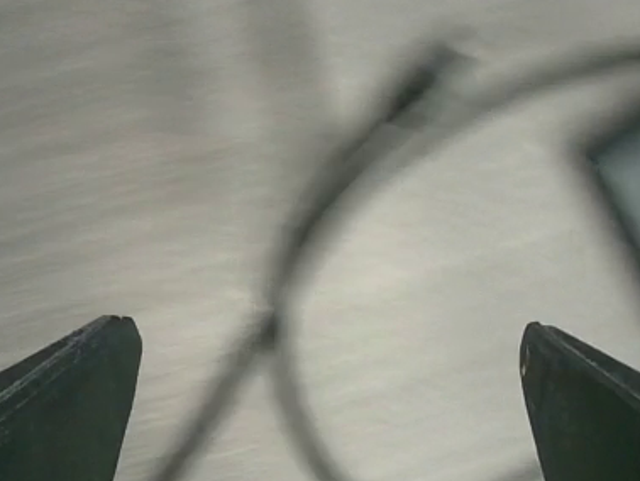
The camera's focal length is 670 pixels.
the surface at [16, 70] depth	233 millimetres
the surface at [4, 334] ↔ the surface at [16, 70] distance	101 millimetres
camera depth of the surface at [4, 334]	260 millimetres
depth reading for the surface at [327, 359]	284 millimetres
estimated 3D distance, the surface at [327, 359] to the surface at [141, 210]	99 millimetres
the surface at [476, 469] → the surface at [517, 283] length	96 millimetres
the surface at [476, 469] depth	314 millimetres
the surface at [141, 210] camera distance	254 millimetres
